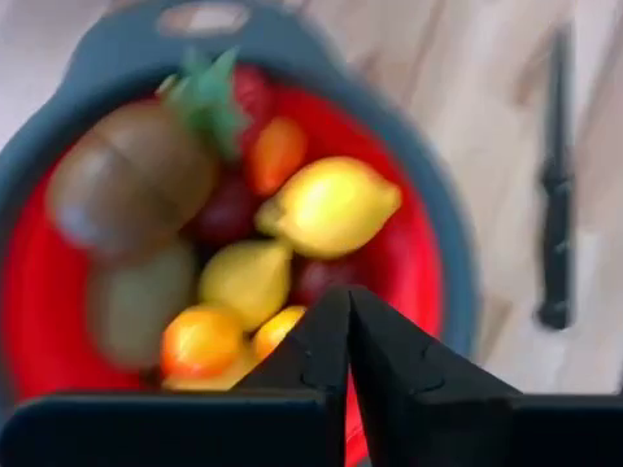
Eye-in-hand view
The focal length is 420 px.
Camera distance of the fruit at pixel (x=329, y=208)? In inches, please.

7.2

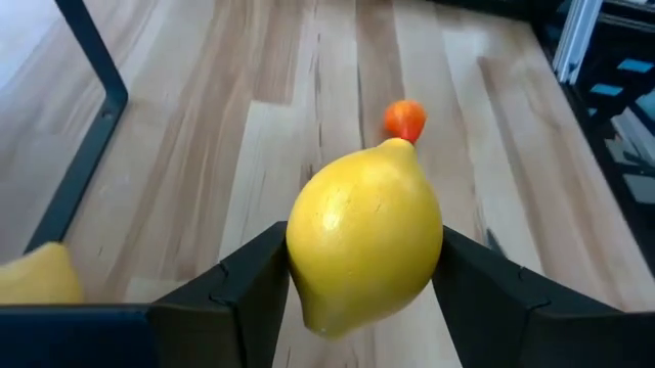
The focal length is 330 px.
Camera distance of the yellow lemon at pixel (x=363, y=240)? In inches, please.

3.2

